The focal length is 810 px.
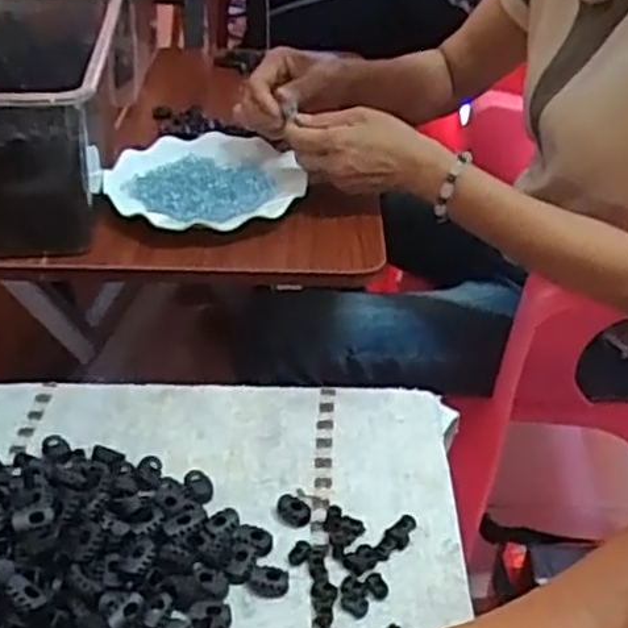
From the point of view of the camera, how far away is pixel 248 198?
2.430ft

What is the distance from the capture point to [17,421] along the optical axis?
577 mm

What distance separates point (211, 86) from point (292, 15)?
0.337 meters

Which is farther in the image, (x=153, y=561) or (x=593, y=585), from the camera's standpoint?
(x=153, y=561)

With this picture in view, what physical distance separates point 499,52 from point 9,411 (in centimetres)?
67.9

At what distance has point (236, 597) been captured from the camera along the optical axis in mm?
443

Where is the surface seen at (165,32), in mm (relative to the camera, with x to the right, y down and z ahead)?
(-405, -767, 2241)

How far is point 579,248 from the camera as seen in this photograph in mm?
683

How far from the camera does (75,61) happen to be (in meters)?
1.044

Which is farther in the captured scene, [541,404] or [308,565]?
[541,404]

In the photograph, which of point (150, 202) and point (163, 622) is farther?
point (150, 202)

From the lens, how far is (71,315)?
2.614 ft

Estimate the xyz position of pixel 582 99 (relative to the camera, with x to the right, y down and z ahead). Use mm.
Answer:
(244, -195, 741)

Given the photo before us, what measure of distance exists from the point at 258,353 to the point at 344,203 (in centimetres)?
17.4

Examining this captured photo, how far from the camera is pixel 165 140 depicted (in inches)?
31.87

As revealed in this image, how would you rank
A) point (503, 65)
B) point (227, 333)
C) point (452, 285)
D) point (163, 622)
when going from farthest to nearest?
point (503, 65)
point (452, 285)
point (227, 333)
point (163, 622)

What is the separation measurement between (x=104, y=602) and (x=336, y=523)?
13.9 cm

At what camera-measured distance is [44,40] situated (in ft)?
3.406

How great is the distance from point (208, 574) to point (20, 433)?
20.5cm

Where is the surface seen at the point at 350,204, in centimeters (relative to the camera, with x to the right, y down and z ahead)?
(3.5, -10.2, 76.1)

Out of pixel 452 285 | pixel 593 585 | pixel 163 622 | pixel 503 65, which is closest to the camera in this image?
pixel 593 585

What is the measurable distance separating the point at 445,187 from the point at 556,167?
0.145 m

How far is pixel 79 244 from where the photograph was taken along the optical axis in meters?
0.682
